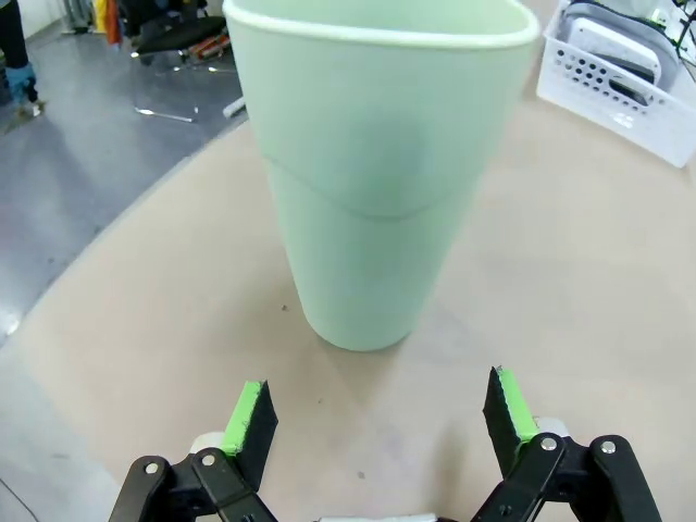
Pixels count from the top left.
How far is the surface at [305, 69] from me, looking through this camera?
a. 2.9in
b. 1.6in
a
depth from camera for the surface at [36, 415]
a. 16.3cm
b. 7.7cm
a
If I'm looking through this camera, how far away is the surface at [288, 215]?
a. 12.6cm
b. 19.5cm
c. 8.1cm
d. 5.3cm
a
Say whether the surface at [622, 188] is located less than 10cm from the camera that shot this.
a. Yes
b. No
b
